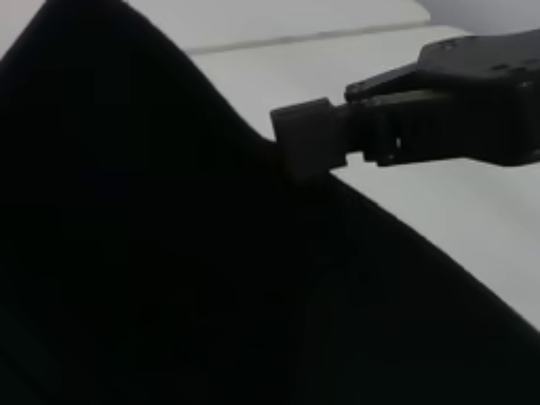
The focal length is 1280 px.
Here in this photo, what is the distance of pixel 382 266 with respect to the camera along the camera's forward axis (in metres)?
0.39

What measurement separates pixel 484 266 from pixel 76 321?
237 millimetres

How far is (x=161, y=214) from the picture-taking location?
1.277ft

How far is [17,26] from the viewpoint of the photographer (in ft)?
1.94

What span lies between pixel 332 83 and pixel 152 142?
1.072ft

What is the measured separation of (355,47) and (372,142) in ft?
1.35

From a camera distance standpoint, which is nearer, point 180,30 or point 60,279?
point 60,279

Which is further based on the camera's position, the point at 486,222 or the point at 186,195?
the point at 486,222

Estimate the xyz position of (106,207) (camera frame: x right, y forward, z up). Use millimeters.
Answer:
(-48, 390, -1)

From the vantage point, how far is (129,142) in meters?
0.39

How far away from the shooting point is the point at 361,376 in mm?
381

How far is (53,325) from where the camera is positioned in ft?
1.26

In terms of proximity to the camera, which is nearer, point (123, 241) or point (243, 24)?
point (123, 241)

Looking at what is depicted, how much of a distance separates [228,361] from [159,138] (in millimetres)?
69

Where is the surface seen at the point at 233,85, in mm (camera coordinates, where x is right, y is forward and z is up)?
(-18, 640, 58)

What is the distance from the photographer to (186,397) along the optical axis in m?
0.38

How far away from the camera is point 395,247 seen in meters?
0.39
